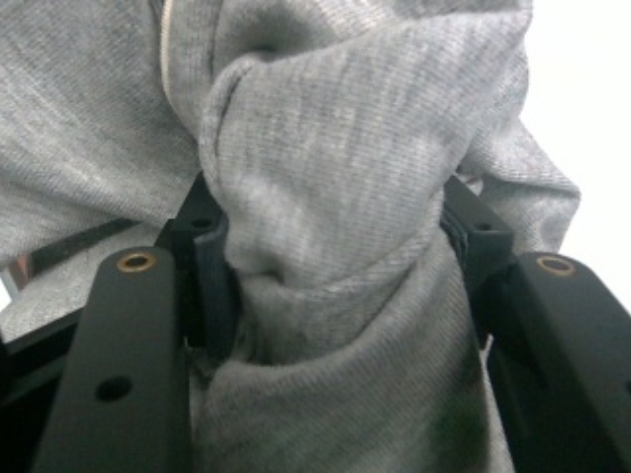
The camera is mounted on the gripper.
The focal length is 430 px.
1. Determine whether the soft grey knitted cotton garment located at <340, 198> is positioned at a distance of less than 0.2 m from the camera.
Yes
2. Estimate the distance from the camera to pixel <604, 62>. Report lengths in m. Use a full sentence.
From the lens, pixel <604, 62> is about 0.27 m away.
3. Depth to pixel <446, 314>, please. Report lengths in m. Use a full sentence.
In this image, the depth of pixel <446, 314> is roughly 0.08 m.
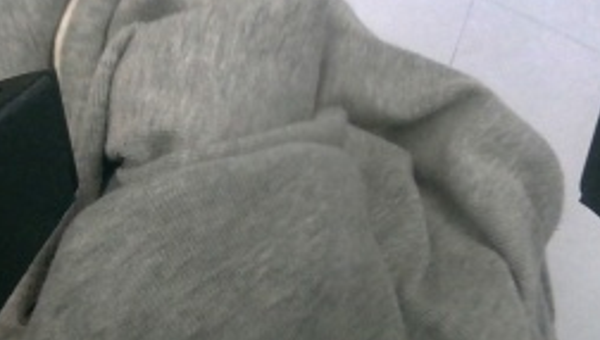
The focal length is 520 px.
4. Determine whether pixel <527, 10> is positioned at a distance of less than 0.33 m from the camera.
Yes
5. Estimate the distance from the camera to the grey fabric located at <289, 210>. Report lengths in m. Use a full sentence.
From the lens, the grey fabric located at <289, 210> is about 0.09 m away.
6. Depth to pixel <517, 212>, please. Report lengths in m. Use a full sentence.
In this image, the depth of pixel <517, 212> is roughly 0.12 m.
